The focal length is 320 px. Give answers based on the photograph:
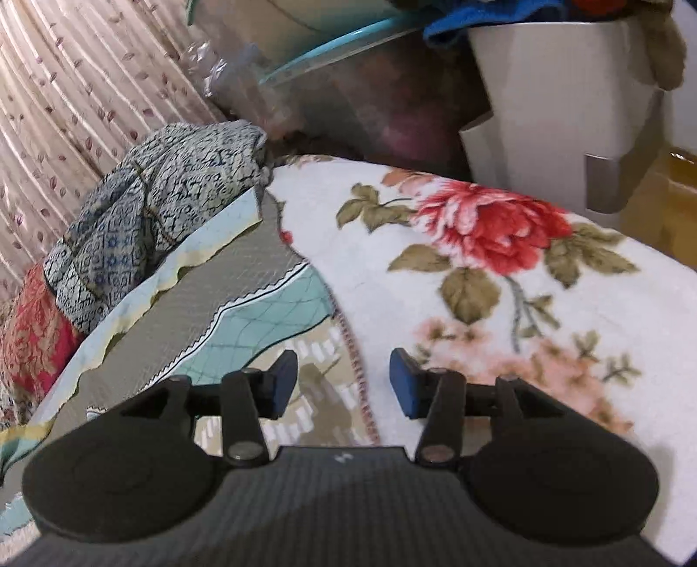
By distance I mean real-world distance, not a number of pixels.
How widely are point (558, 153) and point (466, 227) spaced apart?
0.446ft

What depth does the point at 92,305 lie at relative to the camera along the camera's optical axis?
50.7 cm

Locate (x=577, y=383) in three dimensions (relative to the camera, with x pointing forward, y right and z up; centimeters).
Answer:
(10.5, 9.9, -4.3)

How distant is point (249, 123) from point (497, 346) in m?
0.593

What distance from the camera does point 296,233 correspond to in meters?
0.307

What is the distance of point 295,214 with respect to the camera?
13.37 inches

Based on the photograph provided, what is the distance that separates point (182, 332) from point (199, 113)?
1.052 meters

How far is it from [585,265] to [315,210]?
25.3cm

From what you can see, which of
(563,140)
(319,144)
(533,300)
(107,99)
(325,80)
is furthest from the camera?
(107,99)

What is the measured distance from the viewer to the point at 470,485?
1.78 inches

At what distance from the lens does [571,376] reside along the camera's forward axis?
0.108 meters

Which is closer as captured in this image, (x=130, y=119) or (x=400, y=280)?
(x=400, y=280)

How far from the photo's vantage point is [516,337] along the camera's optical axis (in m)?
0.133

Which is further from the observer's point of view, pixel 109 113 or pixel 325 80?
pixel 109 113

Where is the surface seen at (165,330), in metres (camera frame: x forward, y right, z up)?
(0.318, -0.195, -0.055)

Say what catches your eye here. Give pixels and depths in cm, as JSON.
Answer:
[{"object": "bedsheet", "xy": [244, 279], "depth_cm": 29.6}, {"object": "blue-patterned cloth", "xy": [152, 210], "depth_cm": 53.4}]

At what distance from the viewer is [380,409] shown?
5.39 inches

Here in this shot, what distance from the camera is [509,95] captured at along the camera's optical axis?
229mm
